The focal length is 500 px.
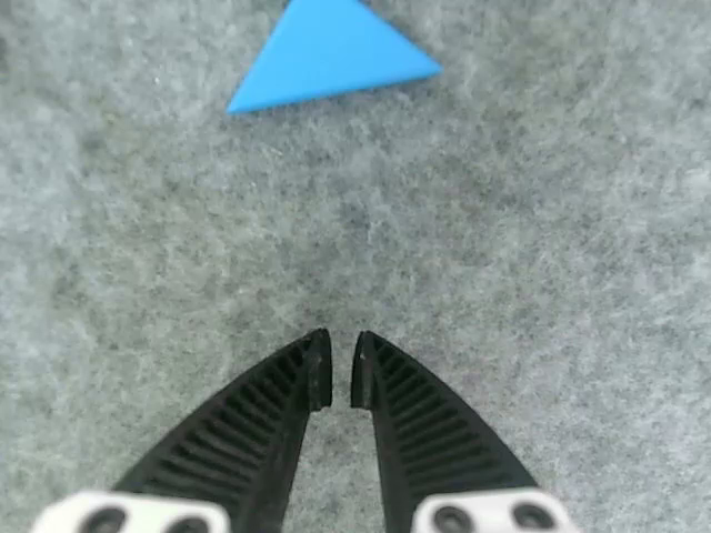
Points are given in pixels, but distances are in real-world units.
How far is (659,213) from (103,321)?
0.141 m

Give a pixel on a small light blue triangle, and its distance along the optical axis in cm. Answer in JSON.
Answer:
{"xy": [328, 57], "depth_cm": 10.6}

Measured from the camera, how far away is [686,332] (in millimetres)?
140

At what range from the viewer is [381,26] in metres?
0.106

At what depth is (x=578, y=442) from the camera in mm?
141

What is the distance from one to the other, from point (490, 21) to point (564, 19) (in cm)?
1.8

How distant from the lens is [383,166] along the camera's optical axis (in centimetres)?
12.0

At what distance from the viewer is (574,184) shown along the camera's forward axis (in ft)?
0.418

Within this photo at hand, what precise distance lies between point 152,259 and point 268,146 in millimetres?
37

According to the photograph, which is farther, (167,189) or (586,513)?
(586,513)

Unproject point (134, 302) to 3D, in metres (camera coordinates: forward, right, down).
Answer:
(0.117, -0.054, 0.008)

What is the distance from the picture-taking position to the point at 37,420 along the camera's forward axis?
0.391ft

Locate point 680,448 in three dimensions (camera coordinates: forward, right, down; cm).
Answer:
(14.7, 9.2, 5.3)

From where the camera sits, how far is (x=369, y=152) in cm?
11.9

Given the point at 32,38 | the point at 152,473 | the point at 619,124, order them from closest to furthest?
the point at 152,473 → the point at 32,38 → the point at 619,124

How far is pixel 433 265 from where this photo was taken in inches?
4.95

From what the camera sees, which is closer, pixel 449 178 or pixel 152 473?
pixel 152 473

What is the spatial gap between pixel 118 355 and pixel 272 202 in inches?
2.02
